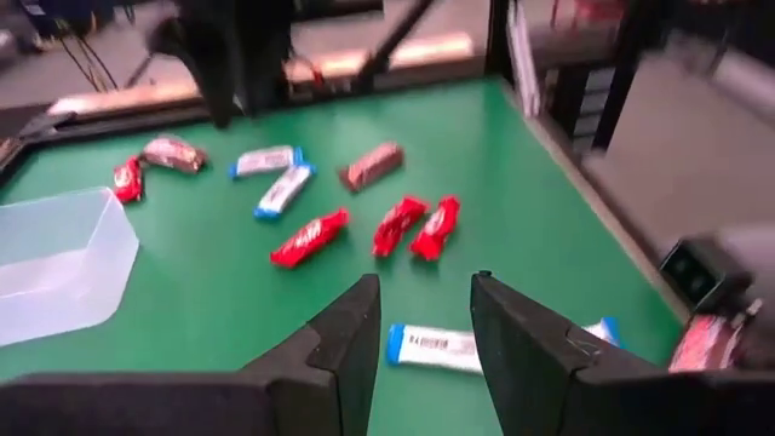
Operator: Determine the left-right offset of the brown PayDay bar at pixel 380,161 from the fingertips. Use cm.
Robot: left by 2.3 centimeters
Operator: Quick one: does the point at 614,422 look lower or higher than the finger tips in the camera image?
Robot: lower
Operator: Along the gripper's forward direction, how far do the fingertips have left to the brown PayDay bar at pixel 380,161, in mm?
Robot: about 355 millimeters
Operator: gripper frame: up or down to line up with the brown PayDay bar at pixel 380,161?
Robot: down
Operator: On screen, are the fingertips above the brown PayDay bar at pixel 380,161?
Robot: no
